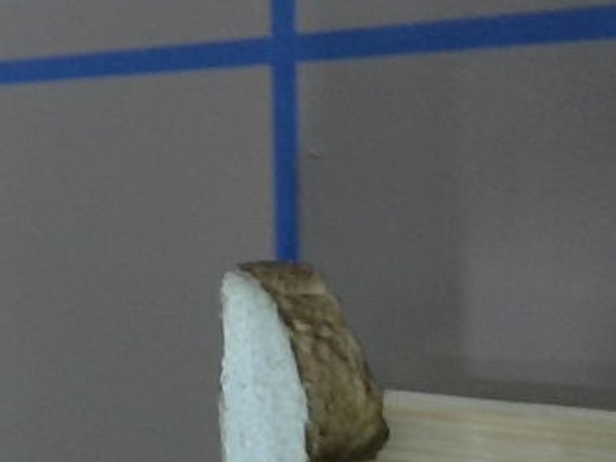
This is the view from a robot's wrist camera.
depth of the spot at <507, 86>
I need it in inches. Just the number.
11.0

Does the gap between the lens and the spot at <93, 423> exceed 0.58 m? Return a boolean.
false

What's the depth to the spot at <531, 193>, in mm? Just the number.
279

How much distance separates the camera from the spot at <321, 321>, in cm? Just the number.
15.5

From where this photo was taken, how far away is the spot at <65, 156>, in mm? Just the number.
355

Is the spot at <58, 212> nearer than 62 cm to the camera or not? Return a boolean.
true

